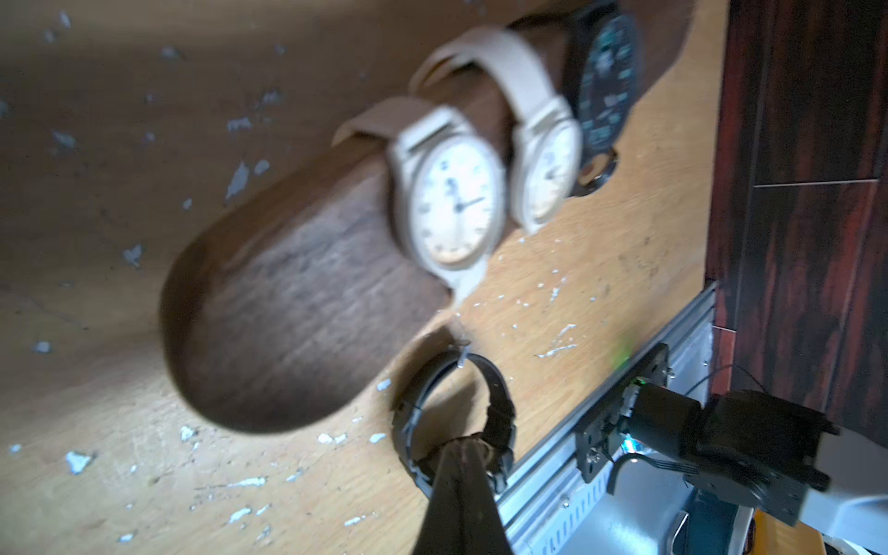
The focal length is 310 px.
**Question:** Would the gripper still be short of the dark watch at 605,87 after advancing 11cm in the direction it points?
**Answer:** no

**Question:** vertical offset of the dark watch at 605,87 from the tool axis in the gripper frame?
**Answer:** 9.5cm up

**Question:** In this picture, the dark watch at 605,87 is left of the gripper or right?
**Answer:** right

